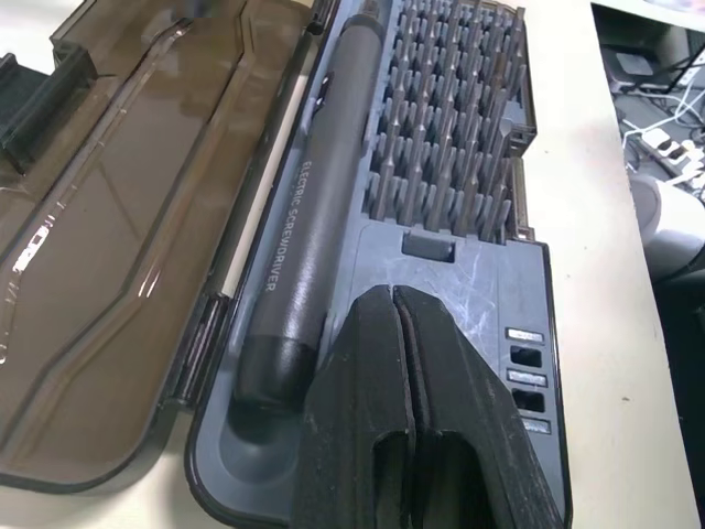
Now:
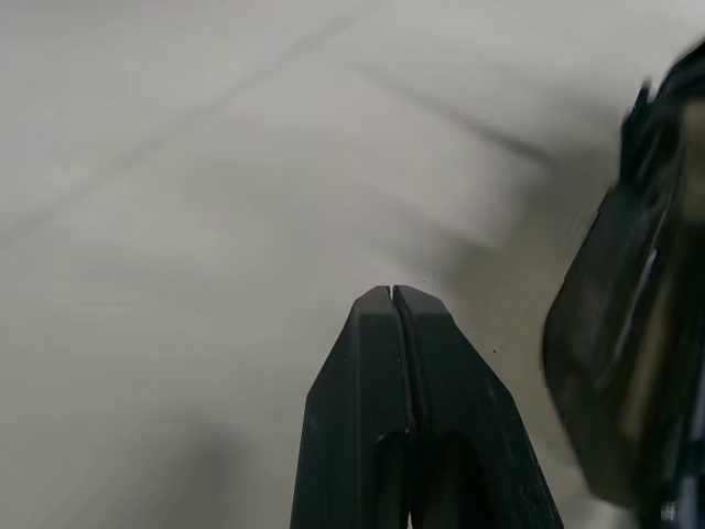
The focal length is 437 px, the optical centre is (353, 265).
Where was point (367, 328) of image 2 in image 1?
on the gripper
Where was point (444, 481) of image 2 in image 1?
on the gripper
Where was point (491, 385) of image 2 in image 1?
on the gripper
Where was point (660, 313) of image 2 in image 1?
moved
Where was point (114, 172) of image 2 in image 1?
out of view
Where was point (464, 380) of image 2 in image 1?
on the gripper
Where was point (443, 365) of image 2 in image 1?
on the gripper
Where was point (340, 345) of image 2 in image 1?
on the gripper
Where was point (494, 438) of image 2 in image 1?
on the gripper
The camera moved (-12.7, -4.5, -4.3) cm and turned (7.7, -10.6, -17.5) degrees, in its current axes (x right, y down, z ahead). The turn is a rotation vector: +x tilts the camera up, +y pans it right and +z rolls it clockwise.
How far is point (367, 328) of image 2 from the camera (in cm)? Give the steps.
Match in image 1: it moves with the camera, so can't triangulate
Estimated depth ≈ 7.2 cm
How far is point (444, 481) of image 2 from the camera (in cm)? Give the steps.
Match in image 1: it moves with the camera, so can't triangulate
Estimated depth ≈ 5.9 cm
